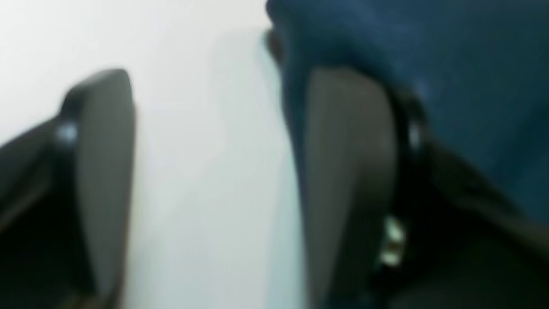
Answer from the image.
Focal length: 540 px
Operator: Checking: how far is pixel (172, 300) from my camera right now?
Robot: 11.9 centimetres
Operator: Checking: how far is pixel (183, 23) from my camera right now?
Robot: 13.2 centimetres
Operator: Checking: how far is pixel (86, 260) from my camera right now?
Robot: 8.8 centimetres
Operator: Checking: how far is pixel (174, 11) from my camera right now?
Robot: 13.1 centimetres
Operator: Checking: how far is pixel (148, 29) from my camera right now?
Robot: 12.9 centimetres
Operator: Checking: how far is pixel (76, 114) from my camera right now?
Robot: 8.0 centimetres
